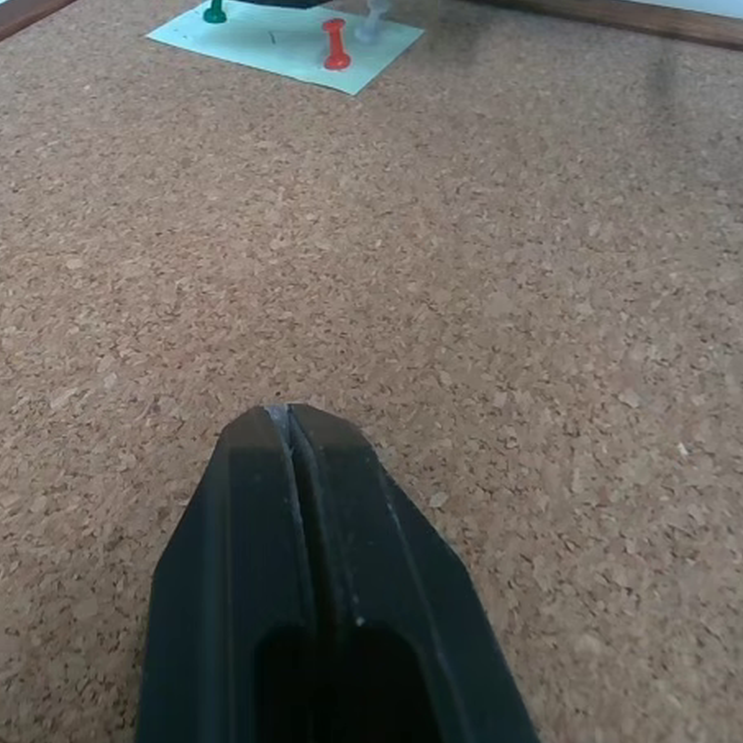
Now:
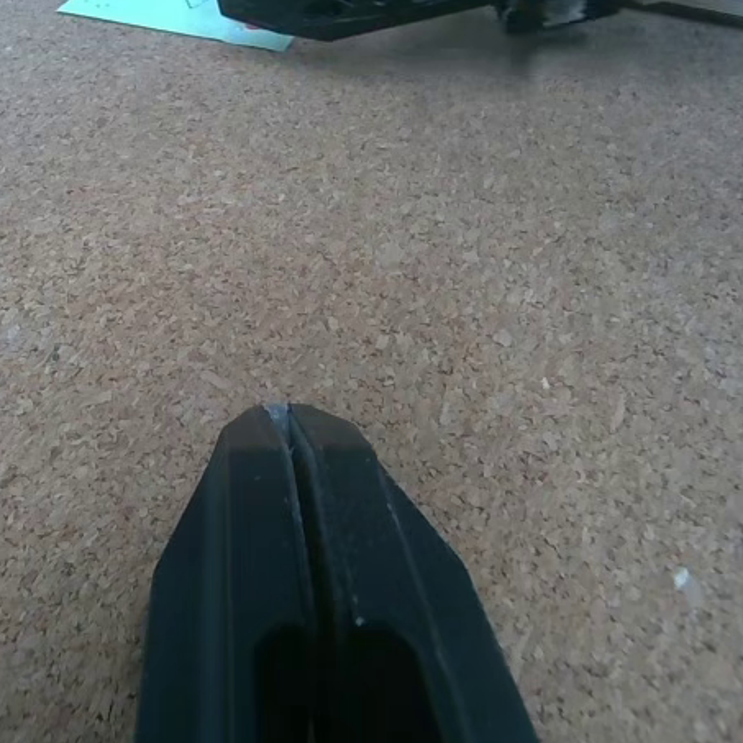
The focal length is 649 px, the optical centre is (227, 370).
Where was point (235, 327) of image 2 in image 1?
[342, 380]
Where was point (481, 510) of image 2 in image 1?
[626, 589]
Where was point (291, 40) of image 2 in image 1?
[370, 80]
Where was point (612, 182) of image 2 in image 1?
[725, 230]
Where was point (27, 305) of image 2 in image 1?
[122, 353]
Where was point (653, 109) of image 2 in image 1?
out of view
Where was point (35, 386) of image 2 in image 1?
[136, 439]
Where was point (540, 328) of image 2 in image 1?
[666, 387]
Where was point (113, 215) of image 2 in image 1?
[206, 259]
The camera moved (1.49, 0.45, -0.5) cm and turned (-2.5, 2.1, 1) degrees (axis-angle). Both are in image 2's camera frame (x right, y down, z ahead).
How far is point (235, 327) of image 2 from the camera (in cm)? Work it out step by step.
Match in image 1: (342, 380)
Lens distortion: small
Without the rotation = (342, 380) rotated by (2.5, -2.1, -1) degrees = (318, 350)
Shift in x = 318 − 235 = 83 px
Pixels from centre = 318 − 227 = 91 px
Depth = (focal length × move right − pixels from centre × move ahead) / shift = (649 × 1.49 − 91 × (-0.5)) / 83 = (967.01 − (-45.5)) / 83 = 1012.51 / 83 = 12.2 cm
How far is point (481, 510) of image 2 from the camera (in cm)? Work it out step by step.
Match in image 1: (626, 589)
Lens distortion: small
Without the rotation = (626, 589) rotated by (2.5, -2.1, -1) degrees = (592, 547)
Shift in x = 592 − 481 = 111 px
Pixels from centre = 592 − 227 = 365 px
Depth = (focal length × move right − pixels from centre × move ahead) / shift = (649 × 1.49 − 365 × (-0.5)) / 111 = (967.01 − (-182.5)) / 111 = 1149.51 / 111 = 10.4 cm
